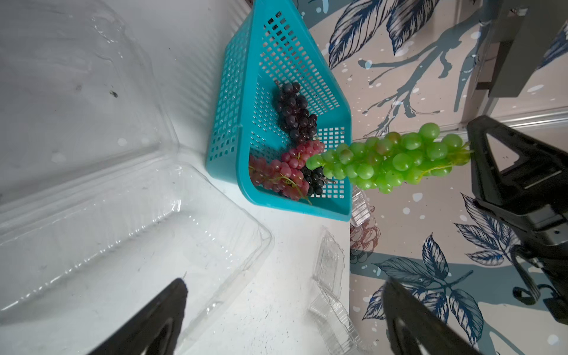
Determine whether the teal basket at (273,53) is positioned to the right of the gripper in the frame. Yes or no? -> No.
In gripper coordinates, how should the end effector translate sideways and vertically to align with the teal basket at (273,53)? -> Left by 16 millimetres; up by 105 millimetres.
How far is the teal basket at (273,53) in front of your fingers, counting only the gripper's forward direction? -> 313 millimetres.
